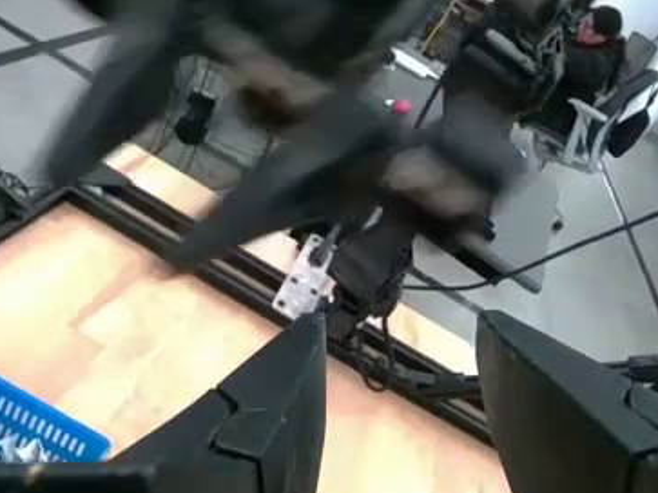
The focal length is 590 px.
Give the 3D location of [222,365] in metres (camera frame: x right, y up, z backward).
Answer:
(-0.116, -0.128, -0.643)

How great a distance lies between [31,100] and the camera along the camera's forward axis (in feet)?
7.424

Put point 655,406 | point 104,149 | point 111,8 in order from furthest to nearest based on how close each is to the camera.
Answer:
point 111,8
point 104,149
point 655,406

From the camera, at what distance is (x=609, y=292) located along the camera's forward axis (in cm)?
340.0

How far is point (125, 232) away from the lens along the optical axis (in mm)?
721

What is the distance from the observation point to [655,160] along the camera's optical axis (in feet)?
17.990

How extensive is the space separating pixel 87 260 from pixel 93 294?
0.176 ft

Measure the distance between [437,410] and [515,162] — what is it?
1.886 ft

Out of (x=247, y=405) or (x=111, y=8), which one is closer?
(x=247, y=405)

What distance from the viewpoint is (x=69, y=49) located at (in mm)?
2673

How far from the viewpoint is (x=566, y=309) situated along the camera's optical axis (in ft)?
9.858

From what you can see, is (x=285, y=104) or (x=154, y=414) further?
(x=154, y=414)

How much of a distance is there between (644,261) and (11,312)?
14.094ft

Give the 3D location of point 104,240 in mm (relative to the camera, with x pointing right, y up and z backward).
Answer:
(-266, 8, -701)

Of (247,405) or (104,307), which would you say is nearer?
(247,405)

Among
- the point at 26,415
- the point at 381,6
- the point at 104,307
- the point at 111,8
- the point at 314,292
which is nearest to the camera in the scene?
the point at 381,6

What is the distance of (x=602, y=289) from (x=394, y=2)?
359.2 cm

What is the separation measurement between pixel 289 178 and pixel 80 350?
477mm

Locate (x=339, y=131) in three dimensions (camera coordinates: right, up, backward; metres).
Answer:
(0.004, 0.036, -0.185)

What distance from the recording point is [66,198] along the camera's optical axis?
712 millimetres

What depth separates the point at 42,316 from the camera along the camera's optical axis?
0.586 m

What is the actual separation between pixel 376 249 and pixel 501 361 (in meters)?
0.583

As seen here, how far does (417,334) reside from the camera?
0.833 metres
